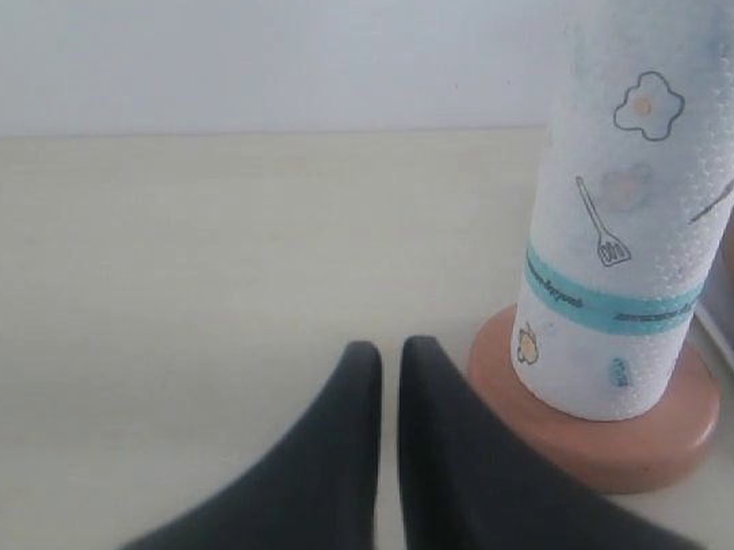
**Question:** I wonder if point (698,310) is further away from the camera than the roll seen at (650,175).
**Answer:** yes

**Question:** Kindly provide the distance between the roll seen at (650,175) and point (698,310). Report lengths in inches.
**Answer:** 8.8

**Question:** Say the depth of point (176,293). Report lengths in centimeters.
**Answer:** 45.6

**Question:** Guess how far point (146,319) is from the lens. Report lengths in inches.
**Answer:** 17.1

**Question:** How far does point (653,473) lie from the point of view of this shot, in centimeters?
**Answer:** 31.6

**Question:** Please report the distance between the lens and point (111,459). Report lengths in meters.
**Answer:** 0.345

